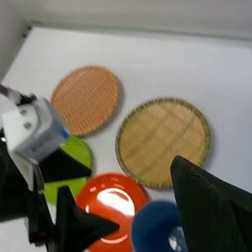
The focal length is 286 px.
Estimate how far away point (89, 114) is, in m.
0.633
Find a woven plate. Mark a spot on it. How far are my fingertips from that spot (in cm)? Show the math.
Where the fingertips would meet: pixel (87, 160), depth ~ 14.9 cm
Woven plate: pixel (162, 132), depth ~ 54.5 cm
Forward = object depth - fingertip depth = 54.5 - 14.9 = 39.6 cm
Right of the fingertips ~ 12.9 cm
Down from the fingertips ~ -0.3 cm
Straight-line distance = sqrt(forward**2 + right**2 + down**2) = sqrt(39.6**2 + 12.9**2 + (-0.3)**2) = 41.6 cm
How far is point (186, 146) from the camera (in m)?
0.511
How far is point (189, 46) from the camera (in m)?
0.606
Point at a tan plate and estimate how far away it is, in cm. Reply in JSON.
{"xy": [86, 99], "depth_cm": 65.6}
